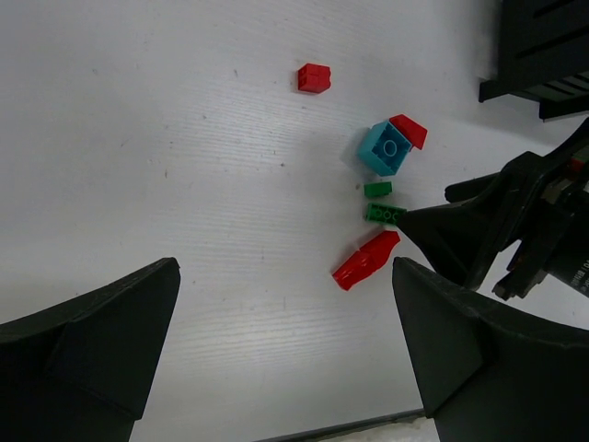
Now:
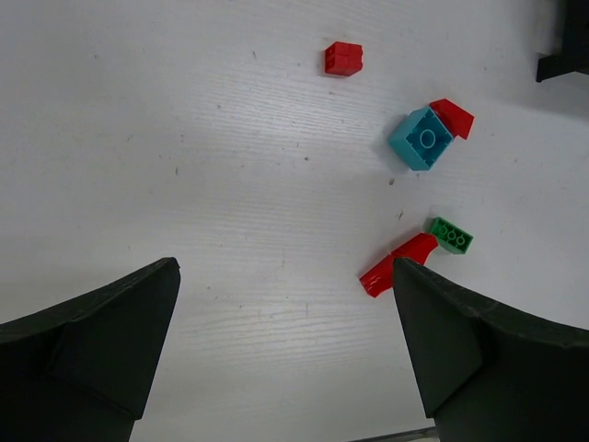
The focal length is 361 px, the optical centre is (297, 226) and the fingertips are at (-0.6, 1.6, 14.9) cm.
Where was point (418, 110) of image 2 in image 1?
[378, 124]
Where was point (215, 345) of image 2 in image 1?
[200, 336]
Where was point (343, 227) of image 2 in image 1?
[316, 227]
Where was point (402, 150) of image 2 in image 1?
[368, 158]
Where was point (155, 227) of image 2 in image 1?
[147, 226]
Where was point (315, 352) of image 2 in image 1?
[293, 342]
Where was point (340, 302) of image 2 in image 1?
[315, 295]
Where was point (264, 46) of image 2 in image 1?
[244, 65]
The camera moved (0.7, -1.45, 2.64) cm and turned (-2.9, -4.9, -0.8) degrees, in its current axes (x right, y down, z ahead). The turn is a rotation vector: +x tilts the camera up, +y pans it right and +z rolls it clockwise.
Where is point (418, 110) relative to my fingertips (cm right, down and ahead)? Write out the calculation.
Same point in image 1: (378, 124)
Lens distortion: small
Corrected for the turn = (378, 124) rotated by (2.9, 4.9, 0.8) degrees = (414, 103)
Shift in y = 103 − 110 = -7 px, too small to triangulate
Estimated depth ≈ 25.8 cm
Right of the camera = (x − centre x) × depth ÷ focal length = (418 − 297) × 25.8 ÷ 361 = 8.6 cm
Down from the camera = (y − centre y) × depth ÷ focal length = (110 − 226) × 25.8 ÷ 361 = -8.3 cm
From the fingertips = (right, down, depth) − fingertips = (8.6, -8.3, 25.8) − (-0.6, 1.6, 14.9) = (9.2, -9.9, 10.9) cm
Between the fingers? no
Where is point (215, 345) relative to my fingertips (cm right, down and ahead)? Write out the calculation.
Same point in image 1: (200, 336)
Lens distortion: small
Corrected for the turn = (200, 336) rotated by (2.9, 4.9, 0.8) degrees = (232, 313)
Shift in y = 313 − 345 = -32 px
Pixels from centre = 313 − 226 = 87 px
Depth = (focal length × move down − pixels from centre × move ahead) ÷ shift = (361 × (-1.45) − 87 × 2.64) ÷ (-32) = (-523.45 − 229.68) ÷ (-32) = -753.13 ÷ (-32) = 23.5 cm
Right of the camera = (x − centre x) × depth ÷ focal length = (215 − 297) × 23.5 ÷ 361 = -5.3 cm
Down from the camera = (y − centre y) × depth ÷ focal length = (345 − 226) × 23.5 ÷ 361 = 7.7 cm
From the fingertips = (right, down, depth) − fingertips = (-5.3, 7.7, 23.5) − (-0.6, 1.6, 14.9) = (-4.7, 6.1, 8.6) cm
Between the fingers? no
